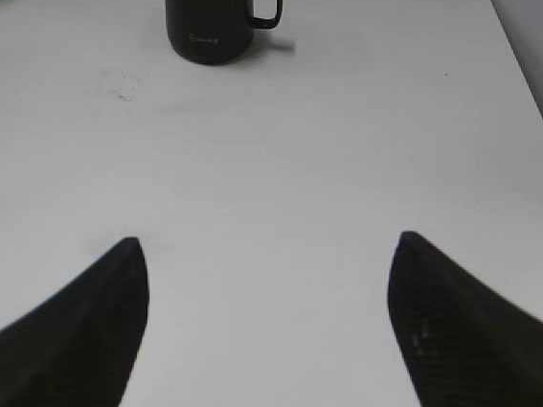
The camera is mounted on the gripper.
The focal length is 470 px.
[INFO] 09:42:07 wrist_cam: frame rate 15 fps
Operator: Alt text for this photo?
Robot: A dark mug stands at the far side of a mostly empty pale surface, with two dark gripper fingers in the foreground.
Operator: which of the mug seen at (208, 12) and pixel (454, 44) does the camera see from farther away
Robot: Pixel (454, 44).
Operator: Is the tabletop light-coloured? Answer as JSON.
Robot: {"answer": "yes"}
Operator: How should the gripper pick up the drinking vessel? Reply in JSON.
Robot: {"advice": "Grip it by the handle or around the body and keep it upright in case it holds liquid."}
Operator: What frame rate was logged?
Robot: The logged frame rate was 15 fps.
